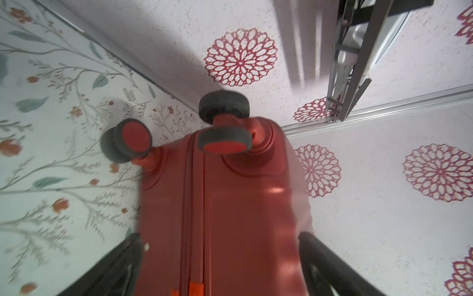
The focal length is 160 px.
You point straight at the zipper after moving 44 mm to the left and 112 mm down.
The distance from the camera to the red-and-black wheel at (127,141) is 219 mm.
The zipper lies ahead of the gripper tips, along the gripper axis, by 39 mm.
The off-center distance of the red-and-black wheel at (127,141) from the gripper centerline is 129 mm to the left.
